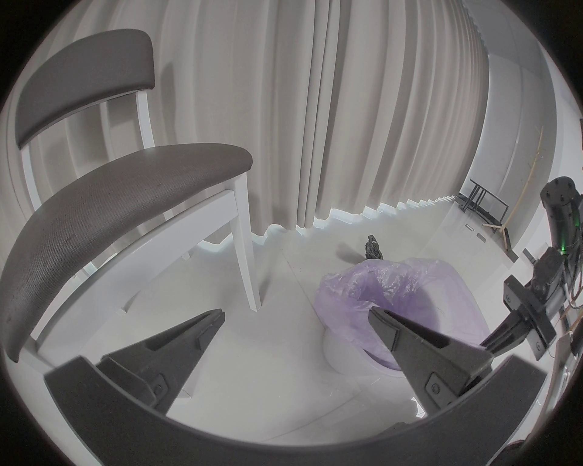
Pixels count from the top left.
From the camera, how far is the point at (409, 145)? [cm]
77.1cm
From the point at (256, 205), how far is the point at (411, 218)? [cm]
114.3cm
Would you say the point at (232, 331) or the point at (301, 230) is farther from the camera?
The point at (301, 230)
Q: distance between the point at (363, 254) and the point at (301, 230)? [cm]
32.5cm
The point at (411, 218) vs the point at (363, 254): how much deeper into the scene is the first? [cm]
33.7cm
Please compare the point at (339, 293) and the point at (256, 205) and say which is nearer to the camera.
The point at (339, 293)
